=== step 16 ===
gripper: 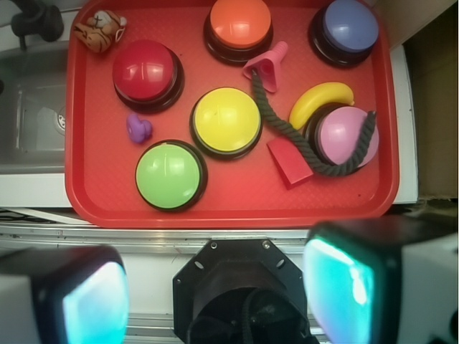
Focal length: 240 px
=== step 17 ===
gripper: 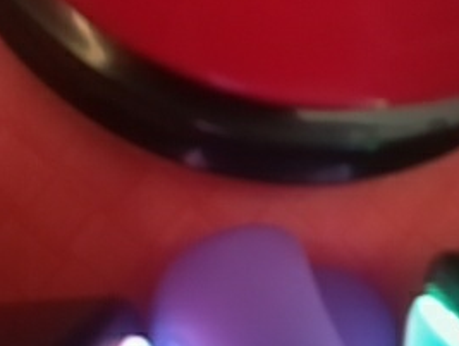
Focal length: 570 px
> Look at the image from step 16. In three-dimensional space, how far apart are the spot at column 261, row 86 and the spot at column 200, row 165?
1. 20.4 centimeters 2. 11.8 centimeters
2
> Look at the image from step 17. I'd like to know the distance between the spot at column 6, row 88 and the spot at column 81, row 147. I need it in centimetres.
1.1 centimeters
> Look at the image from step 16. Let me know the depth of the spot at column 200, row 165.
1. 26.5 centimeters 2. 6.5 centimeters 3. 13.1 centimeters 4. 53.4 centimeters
1
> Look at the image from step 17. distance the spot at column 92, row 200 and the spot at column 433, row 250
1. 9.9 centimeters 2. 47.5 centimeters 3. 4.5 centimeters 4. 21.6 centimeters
3
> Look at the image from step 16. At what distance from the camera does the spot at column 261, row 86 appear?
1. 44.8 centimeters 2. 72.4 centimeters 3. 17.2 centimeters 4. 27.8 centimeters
4
